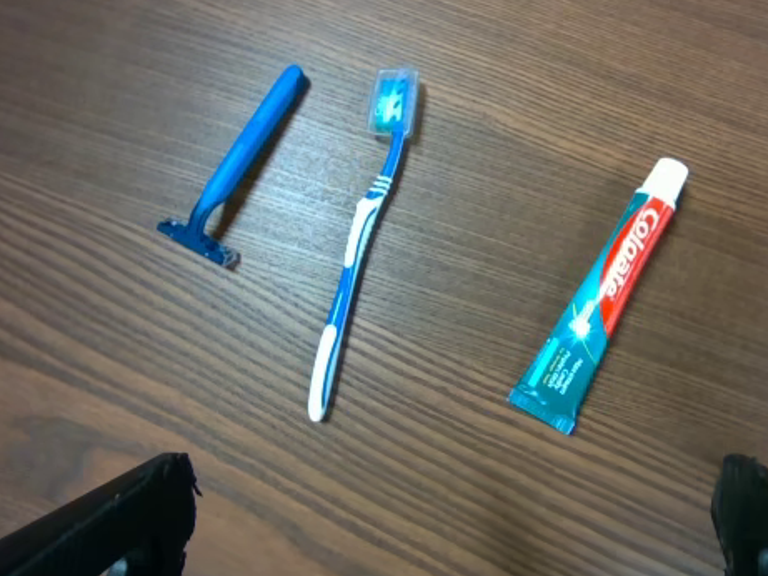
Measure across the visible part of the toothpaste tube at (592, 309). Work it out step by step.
Physical size ≈ 14.3 cm
Edges: (539, 417), (668, 158)
Apparent size = sqrt((668 - 539)^2 + (417 - 158)^2) = 289 px
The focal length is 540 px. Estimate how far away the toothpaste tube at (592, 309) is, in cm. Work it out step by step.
Distance from the camera = focal length * physical size / apparent size = 540 * 14.3 / 289 = 26.7 cm
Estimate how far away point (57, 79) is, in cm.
30.4
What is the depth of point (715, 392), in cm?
27.1
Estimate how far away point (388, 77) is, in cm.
28.4
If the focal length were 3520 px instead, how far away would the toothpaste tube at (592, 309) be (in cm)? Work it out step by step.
Distance from the camera = focal length * physical size / apparent size = 3520 * 14.3 / 289 = 174.2 cm
